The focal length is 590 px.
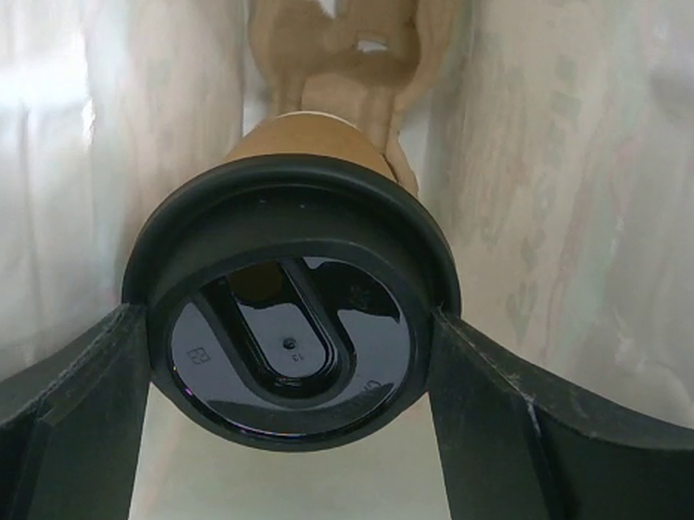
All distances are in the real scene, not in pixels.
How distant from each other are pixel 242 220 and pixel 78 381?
51mm

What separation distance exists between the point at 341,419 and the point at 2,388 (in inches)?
3.45

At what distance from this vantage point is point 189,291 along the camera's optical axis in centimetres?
12.8

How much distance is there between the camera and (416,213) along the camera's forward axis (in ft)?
0.452

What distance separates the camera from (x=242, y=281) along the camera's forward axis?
13.6 centimetres

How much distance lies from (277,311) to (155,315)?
0.094 ft

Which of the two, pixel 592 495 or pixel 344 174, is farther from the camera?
pixel 344 174

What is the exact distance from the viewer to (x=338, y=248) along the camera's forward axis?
126 mm

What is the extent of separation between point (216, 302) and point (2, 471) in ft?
0.231

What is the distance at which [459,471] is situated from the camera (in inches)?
4.73

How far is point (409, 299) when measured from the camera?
0.441 ft

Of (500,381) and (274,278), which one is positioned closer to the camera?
(500,381)

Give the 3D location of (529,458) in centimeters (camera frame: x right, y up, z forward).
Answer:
(2.6, -2.8, 8.5)

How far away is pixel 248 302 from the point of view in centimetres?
13.9

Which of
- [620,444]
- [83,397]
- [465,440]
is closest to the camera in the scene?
[620,444]

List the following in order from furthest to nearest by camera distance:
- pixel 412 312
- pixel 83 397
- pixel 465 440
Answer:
pixel 412 312 → pixel 465 440 → pixel 83 397

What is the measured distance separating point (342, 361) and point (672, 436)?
0.085 m

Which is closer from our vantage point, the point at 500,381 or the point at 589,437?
the point at 589,437

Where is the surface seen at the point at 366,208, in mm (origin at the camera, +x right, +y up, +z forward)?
(4, 12, 136)

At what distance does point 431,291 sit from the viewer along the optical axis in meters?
0.144

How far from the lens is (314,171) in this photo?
13.3 centimetres

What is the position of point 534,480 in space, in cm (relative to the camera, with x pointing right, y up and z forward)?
(2.6, -3.1, 8.4)

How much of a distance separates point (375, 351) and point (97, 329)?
65 millimetres
